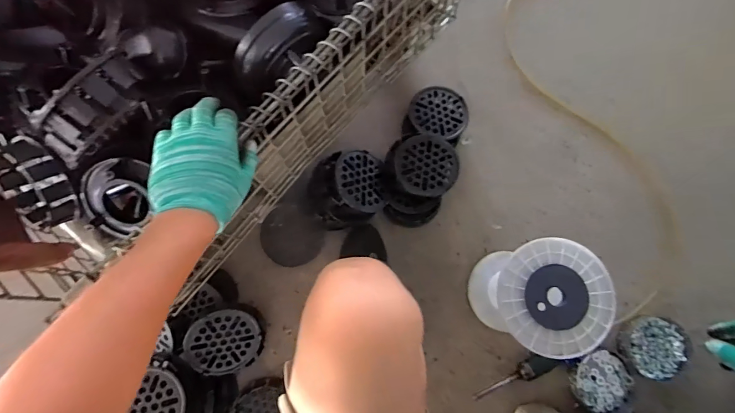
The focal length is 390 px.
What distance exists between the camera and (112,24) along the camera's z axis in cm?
52.4

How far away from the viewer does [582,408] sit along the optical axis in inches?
31.41

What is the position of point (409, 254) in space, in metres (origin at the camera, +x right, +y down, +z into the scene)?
(0.093, 0.106, 0.847)

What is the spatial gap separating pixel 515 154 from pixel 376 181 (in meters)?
0.349

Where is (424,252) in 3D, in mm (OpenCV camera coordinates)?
(126, 103, 857)

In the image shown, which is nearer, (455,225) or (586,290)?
(586,290)

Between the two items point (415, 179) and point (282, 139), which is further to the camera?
point (415, 179)

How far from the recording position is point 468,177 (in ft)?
2.919

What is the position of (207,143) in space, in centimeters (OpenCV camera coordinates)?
(-17.9, -7.1, 43.2)

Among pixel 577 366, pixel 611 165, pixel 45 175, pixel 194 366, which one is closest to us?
pixel 45 175

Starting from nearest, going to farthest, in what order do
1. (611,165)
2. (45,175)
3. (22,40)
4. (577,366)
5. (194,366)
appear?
(45,175) < (22,40) < (194,366) < (577,366) < (611,165)

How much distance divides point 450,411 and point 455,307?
203mm

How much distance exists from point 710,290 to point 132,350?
4.406ft

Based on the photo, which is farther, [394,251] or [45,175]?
[394,251]

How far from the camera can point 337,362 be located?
0.331 metres

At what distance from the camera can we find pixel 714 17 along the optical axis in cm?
91.7

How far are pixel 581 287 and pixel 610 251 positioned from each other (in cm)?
27.2

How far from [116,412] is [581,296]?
64.4 cm

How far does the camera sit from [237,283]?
0.833 metres

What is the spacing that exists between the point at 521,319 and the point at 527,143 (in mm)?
437

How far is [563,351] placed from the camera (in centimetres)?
62.7

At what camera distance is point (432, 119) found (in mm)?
859

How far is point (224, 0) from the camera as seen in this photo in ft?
1.815
